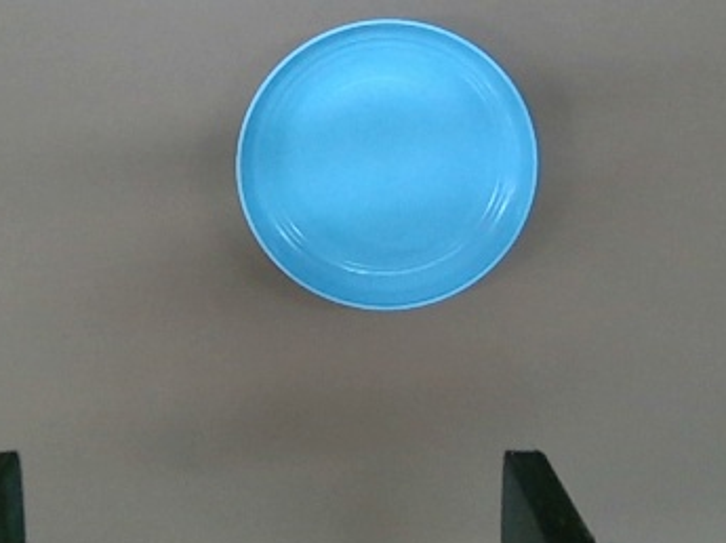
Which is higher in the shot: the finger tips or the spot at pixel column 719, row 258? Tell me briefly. The spot at pixel column 719, row 258 is higher in the shot.
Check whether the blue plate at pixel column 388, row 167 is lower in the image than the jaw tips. No.
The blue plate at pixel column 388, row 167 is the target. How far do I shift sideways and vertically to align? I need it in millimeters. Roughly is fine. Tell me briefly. Move the gripper 59 millimetres to the right and 23 millimetres up.
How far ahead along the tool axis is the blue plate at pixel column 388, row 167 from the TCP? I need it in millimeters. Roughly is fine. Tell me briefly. The blue plate at pixel column 388, row 167 is 395 millimetres ahead.
